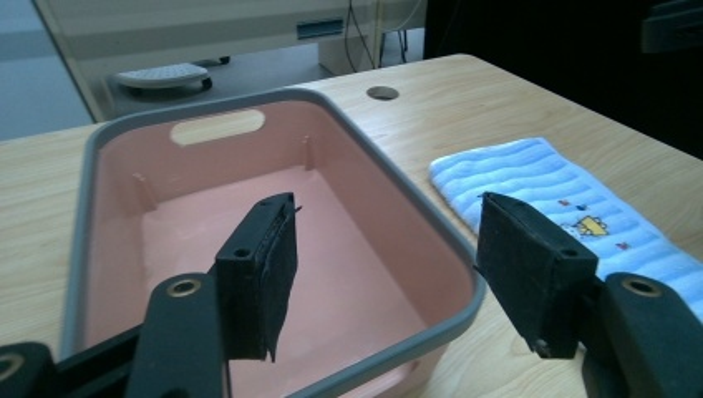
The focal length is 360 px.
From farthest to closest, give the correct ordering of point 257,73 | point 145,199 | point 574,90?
point 257,73
point 574,90
point 145,199

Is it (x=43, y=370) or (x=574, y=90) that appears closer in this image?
(x=43, y=370)

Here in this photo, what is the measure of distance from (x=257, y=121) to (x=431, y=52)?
50.89 inches

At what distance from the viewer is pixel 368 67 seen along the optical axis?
173.0 cm

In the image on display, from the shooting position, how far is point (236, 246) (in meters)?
0.074

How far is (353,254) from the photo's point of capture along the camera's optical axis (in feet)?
0.987

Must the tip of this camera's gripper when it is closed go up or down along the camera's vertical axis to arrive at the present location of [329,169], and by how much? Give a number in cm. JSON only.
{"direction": "up", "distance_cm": 3.6}

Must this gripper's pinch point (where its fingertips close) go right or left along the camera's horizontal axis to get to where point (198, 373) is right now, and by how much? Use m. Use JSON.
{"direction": "left", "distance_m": 0.031}

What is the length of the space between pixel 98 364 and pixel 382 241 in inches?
9.26

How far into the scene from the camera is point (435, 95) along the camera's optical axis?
0.544 meters

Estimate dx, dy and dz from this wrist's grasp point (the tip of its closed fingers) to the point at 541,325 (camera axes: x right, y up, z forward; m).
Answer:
(0.030, -0.019, -0.039)

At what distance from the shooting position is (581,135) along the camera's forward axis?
0.469m

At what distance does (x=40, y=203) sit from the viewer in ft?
1.119

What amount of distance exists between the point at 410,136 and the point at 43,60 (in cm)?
123.8

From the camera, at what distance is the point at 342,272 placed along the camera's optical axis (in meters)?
0.286

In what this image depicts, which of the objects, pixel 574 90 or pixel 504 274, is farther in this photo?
pixel 574 90

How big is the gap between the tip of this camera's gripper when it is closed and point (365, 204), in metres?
0.185

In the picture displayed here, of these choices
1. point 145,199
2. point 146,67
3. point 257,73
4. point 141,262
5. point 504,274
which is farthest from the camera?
point 257,73

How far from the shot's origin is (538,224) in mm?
82

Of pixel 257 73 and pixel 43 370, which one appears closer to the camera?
pixel 43 370

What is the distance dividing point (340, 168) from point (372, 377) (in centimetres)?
20.2

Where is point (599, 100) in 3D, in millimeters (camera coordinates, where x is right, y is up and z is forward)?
(675, 270, 974)

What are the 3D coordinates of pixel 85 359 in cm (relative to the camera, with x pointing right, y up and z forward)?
(-4.5, -2.7, 6.0)

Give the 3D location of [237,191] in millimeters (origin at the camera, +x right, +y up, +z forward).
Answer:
(-113, 8, 357)

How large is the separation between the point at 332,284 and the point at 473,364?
0.370 feet

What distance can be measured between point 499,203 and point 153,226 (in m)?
0.312

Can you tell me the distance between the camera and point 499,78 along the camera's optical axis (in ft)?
1.966
